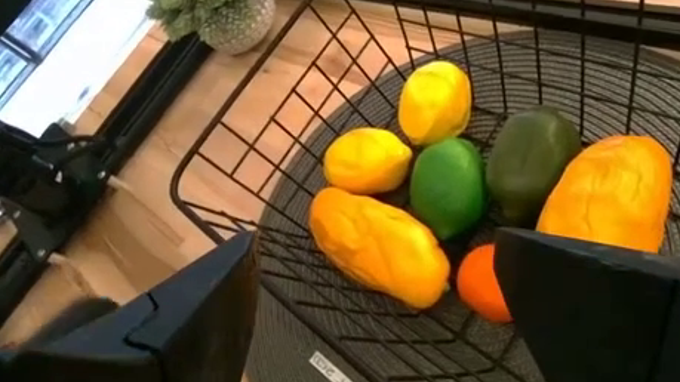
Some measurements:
Tell which is farther away: the spot at pixel column 100, row 205 or the spot at pixel column 188, row 277.
=> the spot at pixel column 100, row 205
The spot at pixel column 658, row 191 is how far from the camera (centimetres)?
=> 24.2 cm
Would you say the spot at pixel column 390, row 197 lies more than 78 cm from where the camera is? Return a boolean.
=> false
Assess if the spot at pixel column 60, row 86 is at a larger distance from the camera than the spot at pixel column 394, row 344. Return a boolean.
=> true
What distance is the spot at pixel column 117, row 350 from the camera at (centimetres)?
=> 5.8 cm
What is the Euclidean distance between the spot at pixel column 60, row 86 and the spot at pixel column 390, row 197 (centimetres)?
=> 327.9 cm
